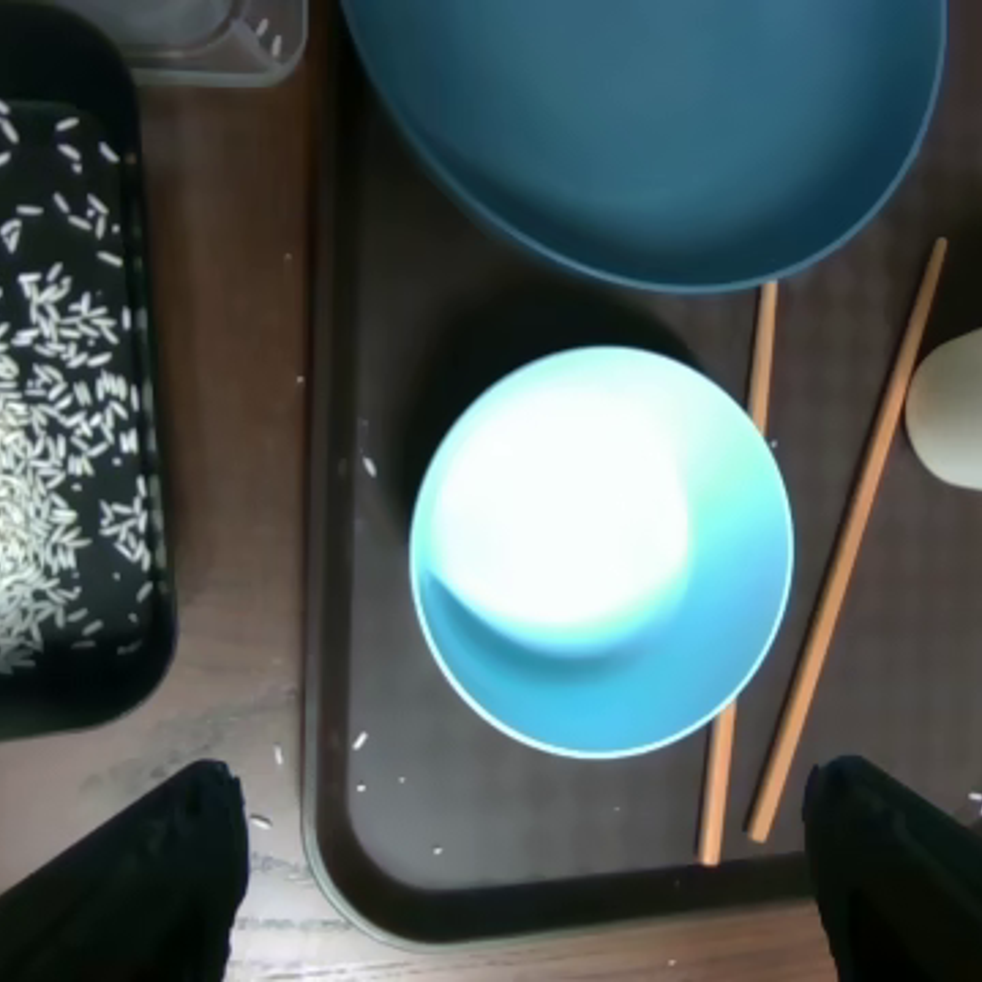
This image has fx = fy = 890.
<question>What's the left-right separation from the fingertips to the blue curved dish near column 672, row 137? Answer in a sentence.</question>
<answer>The left-right offset of the blue curved dish near column 672, row 137 with respect to the end effector is 54 mm to the right.</answer>
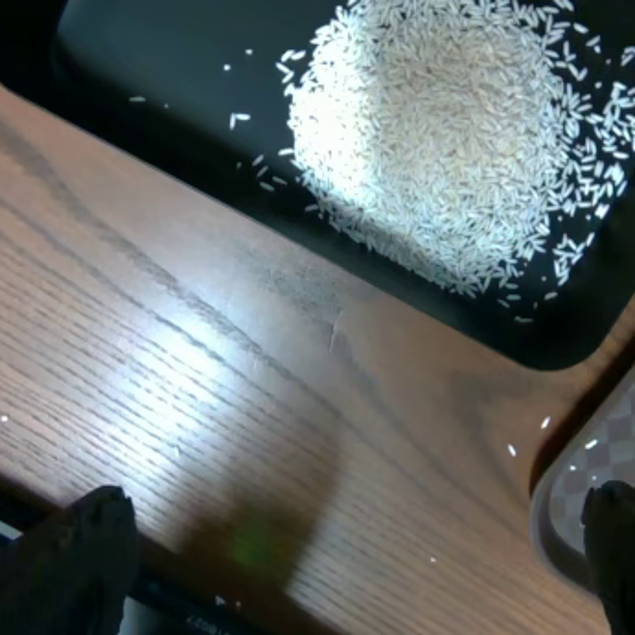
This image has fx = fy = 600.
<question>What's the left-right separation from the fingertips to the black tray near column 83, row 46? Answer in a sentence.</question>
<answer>The left-right offset of the black tray near column 83, row 46 with respect to the end effector is 114 mm to the left.</answer>
